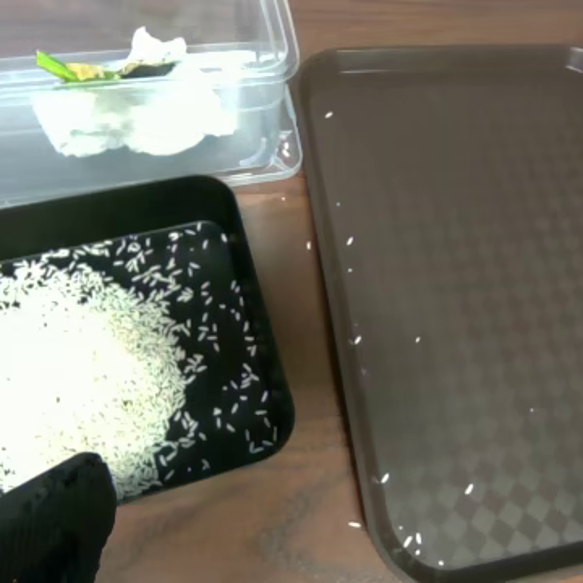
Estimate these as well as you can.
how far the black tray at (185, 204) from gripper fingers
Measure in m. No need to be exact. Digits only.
0.30
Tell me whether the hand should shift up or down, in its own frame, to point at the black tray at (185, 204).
down
